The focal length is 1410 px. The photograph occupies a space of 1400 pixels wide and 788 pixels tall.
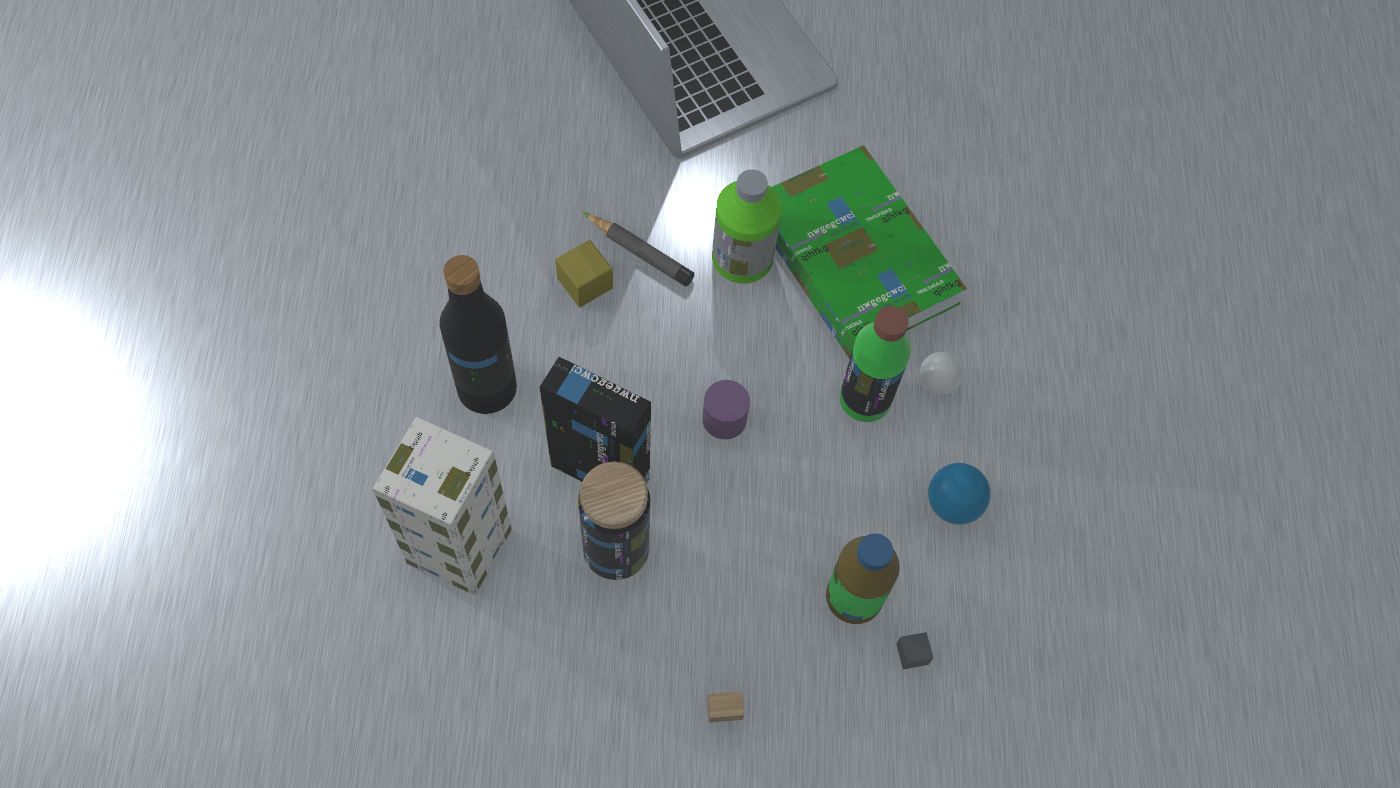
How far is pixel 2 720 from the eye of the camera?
125.7 centimetres

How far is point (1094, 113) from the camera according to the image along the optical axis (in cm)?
159.4

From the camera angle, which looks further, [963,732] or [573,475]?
[573,475]

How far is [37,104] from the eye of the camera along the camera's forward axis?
154.1 centimetres

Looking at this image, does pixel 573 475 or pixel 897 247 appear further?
pixel 897 247

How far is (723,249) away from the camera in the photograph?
1.437 metres

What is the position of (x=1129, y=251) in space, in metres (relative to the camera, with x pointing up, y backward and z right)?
(0.153, -1.517, 0.462)

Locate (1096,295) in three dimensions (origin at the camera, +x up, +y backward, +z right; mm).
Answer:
(104, -1492, 420)

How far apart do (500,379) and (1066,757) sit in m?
0.631

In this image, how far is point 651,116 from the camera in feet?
5.057

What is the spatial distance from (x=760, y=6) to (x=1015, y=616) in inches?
29.70

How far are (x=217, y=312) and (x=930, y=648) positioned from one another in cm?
78.7

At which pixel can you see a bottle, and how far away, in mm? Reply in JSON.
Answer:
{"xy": [476, 340], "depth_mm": 1272}

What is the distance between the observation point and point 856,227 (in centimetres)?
147.7

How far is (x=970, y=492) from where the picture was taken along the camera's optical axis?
132.7 centimetres

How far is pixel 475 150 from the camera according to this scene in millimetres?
1539

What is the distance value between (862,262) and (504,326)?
15.47 inches

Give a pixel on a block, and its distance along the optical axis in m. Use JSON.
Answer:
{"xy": [914, 650], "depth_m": 1.293}

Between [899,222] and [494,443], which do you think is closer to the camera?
[494,443]
